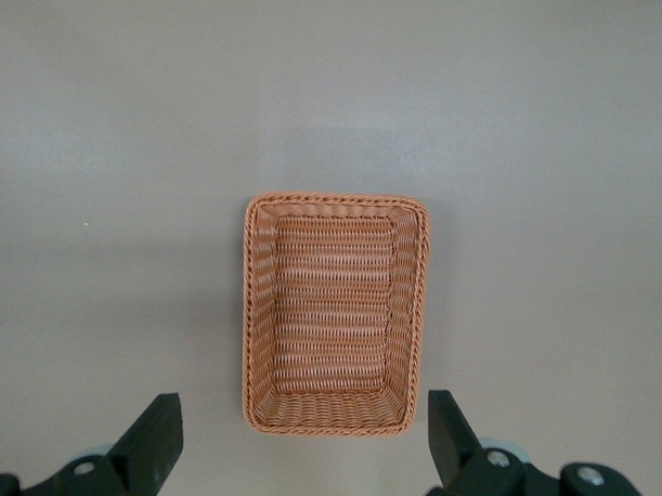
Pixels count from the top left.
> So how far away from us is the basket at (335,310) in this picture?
0.628 metres
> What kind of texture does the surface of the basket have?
It has a tightly woven texture with a braided-looking rim.
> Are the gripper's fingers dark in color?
Yes, they are.
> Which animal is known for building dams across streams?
The beaver.
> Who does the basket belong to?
I can't tell from the photo who owns the basket.
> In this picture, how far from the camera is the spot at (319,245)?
0.614 metres
